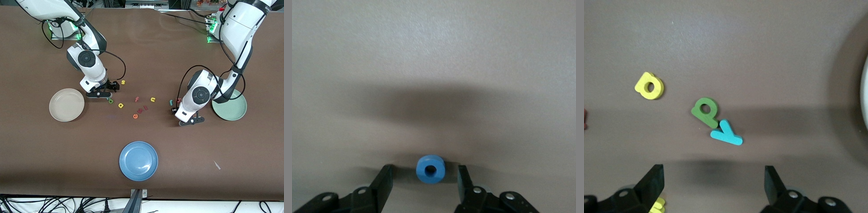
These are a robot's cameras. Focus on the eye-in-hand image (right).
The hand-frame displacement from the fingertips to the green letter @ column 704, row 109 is 0.013 meters left, 0.054 meters up and 0.029 meters forward.
